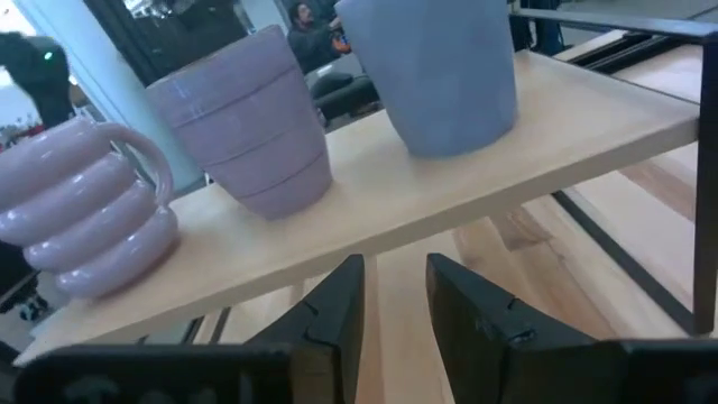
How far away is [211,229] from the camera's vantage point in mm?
278

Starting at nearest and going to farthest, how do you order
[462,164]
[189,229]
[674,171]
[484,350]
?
[484,350], [462,164], [189,229], [674,171]

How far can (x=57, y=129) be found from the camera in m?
0.224

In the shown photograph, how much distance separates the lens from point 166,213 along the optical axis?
0.905ft

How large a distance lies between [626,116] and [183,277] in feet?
0.871

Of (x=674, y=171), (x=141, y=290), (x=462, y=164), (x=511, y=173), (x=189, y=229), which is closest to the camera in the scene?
(x=511, y=173)

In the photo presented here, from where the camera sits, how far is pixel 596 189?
1.159ft

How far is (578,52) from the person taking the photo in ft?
2.029

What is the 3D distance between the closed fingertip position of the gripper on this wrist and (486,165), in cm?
10.8

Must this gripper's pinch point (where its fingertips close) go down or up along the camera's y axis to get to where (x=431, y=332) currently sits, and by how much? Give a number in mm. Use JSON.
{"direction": "down", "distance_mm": 87}

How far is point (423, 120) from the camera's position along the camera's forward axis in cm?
20.2

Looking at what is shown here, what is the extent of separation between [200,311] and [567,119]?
231 millimetres

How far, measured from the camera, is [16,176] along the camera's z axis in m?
0.208

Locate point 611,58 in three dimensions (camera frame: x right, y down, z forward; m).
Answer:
(0.377, -0.218, 0.538)

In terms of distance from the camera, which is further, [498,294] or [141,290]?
[141,290]

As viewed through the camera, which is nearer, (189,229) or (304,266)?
(304,266)

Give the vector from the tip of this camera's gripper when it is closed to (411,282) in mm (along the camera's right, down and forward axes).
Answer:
(40, 57, 247)

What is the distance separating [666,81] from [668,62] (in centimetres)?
6.2

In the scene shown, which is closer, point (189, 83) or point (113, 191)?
point (189, 83)

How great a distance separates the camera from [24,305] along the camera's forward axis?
0.814 ft

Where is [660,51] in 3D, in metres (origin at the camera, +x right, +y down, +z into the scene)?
(0.432, -0.221, 0.518)

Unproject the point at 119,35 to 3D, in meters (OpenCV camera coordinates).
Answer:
(-0.327, -0.231, 0.489)

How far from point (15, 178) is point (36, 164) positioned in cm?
1.3

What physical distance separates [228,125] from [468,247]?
25.9cm

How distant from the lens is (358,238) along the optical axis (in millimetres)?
189

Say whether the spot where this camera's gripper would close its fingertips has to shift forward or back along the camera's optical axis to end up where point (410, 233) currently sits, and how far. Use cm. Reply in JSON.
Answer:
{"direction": "forward", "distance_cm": 7.6}

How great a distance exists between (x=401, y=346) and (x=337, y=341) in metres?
0.260
